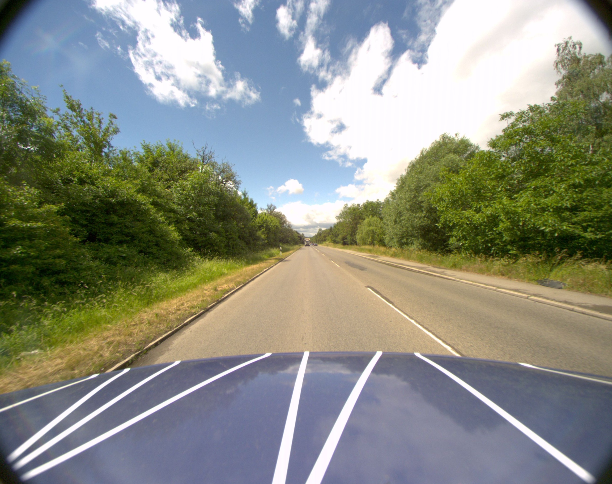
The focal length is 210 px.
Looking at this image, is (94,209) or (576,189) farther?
(576,189)

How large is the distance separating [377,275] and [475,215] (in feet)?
20.4

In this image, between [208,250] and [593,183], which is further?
[208,250]

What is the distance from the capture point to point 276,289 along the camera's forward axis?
780cm

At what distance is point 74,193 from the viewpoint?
24.9 ft

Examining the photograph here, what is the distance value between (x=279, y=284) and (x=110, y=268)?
6.16m

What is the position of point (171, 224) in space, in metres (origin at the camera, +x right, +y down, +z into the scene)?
(-8.80, -1.27, 13.90)

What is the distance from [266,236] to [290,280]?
24.2 meters

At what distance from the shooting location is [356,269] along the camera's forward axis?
12839 mm

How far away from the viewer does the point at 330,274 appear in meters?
11.0

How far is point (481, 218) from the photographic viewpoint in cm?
1016

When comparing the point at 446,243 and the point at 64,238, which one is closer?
the point at 64,238

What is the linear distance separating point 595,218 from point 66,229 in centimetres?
1803

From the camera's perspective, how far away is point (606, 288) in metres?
6.08

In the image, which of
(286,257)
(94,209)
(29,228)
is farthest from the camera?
(286,257)

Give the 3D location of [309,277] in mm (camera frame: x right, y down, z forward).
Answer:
(125, 1554, 10061)

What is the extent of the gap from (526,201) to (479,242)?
8.77ft

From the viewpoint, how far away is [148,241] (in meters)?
9.47

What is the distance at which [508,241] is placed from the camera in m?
9.44

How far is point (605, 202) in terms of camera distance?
7.37m

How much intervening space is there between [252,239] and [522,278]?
2377cm

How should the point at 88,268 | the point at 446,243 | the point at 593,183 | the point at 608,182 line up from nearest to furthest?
the point at 88,268
the point at 608,182
the point at 593,183
the point at 446,243

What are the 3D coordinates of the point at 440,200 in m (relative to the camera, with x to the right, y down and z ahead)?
(8.64, -2.85, 13.90)
